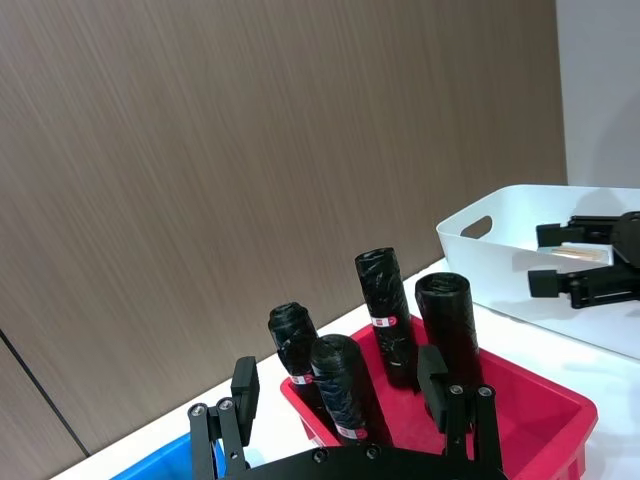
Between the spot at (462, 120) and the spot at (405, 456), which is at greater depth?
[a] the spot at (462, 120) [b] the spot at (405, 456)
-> [a] the spot at (462, 120)
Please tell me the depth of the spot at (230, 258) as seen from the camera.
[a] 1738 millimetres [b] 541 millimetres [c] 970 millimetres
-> [b] 541 millimetres
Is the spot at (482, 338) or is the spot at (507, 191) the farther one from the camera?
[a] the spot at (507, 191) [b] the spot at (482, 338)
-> [a] the spot at (507, 191)
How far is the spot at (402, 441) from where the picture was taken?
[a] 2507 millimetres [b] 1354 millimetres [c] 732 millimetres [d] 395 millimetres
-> [d] 395 millimetres
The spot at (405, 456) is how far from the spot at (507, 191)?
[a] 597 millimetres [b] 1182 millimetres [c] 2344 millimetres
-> [a] 597 millimetres
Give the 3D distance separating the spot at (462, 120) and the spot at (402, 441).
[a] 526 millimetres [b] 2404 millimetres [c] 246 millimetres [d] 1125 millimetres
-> [a] 526 millimetres
